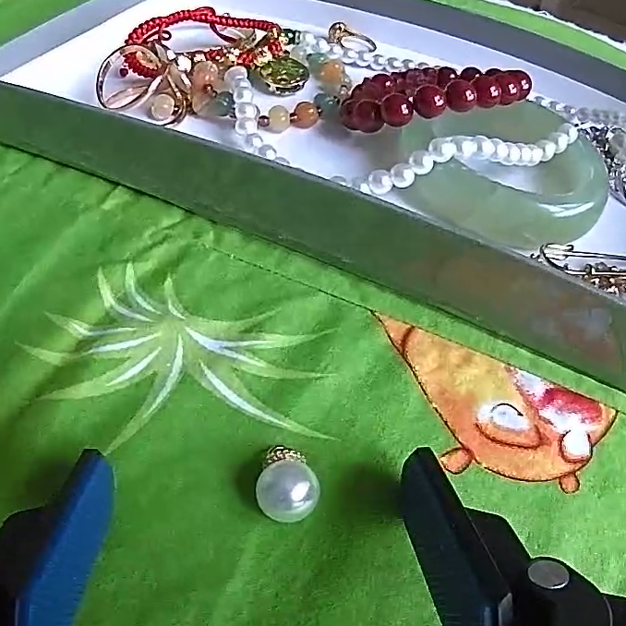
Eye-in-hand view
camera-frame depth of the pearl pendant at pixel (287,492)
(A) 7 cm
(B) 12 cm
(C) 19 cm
(B) 12 cm

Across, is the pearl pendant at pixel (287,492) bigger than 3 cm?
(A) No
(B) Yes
(A) No

